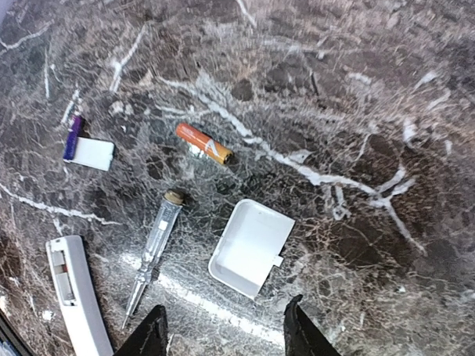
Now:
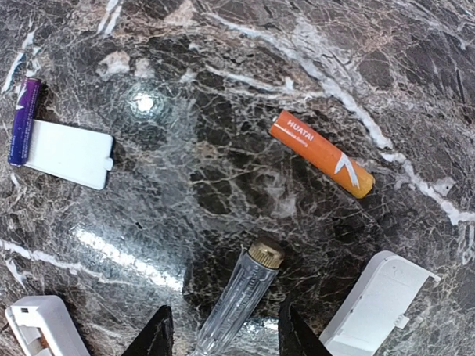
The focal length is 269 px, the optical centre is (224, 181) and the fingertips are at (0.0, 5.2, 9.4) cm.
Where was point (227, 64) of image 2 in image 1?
[164, 103]
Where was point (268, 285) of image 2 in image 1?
[175, 216]
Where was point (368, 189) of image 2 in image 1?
[224, 158]
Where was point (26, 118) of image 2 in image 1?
[73, 136]
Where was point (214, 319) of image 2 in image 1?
[150, 239]
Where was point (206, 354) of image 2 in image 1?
[147, 265]
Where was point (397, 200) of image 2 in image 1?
[257, 167]
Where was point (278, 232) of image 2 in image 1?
[185, 188]
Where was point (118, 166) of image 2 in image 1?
[115, 158]
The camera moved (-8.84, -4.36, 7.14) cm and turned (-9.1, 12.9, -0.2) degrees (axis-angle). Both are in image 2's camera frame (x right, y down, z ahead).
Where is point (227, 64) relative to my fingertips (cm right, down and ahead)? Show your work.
Same point in image 1: (164, 103)
Lens distortion: small
Without the rotation = (164, 103) rotated by (9.1, -12.9, 0.2) degrees = (90, 44)
Parallax in x = 90 - 227 = -137 px
Pixels from centre = 90 - 224 = -134 px
Depth = (focal length * move right - pixels from centre * move ahead) / parallax = (269 * (-8.84) - (-134) * 7.14) / (-137) = (-2377.96 - (-956.76)) / (-137) = -1421.2 / (-137) = 10.4 cm
Right of the camera ~ 0.1 cm
Down from the camera ~ -4.8 cm
Offset = (right, down, depth) - fingertips = (0.1, -4.8, 10.4) - (0.0, 5.2, 9.4) = (0.1, -10.0, 1.0) cm
Between the fingers? no
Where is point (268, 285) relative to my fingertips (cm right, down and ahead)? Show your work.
Same point in image 1: (175, 216)
Lens distortion: small
Without the rotation = (175, 216) rotated by (9.1, -12.9, 0.2) degrees = (109, 174)
Parallax in x = 109 - 268 = -159 px
Pixels from centre = 109 - 224 = -115 px
Depth = (focal length * move right - pixels from centre * move ahead) / parallax = (269 * (-8.84) - (-115) * 7.14) / (-159) = (-2377.96 - (-821.1)) / (-159) = -1556.86 / (-159) = 9.8 cm
Right of the camera ~ 1.7 cm
Down from the camera ~ 4.1 cm
Offset = (right, down, depth) - fingertips = (1.7, 4.1, 9.8) - (0.0, 5.2, 9.4) = (1.7, -1.1, 0.4) cm
Between the fingers? maybe
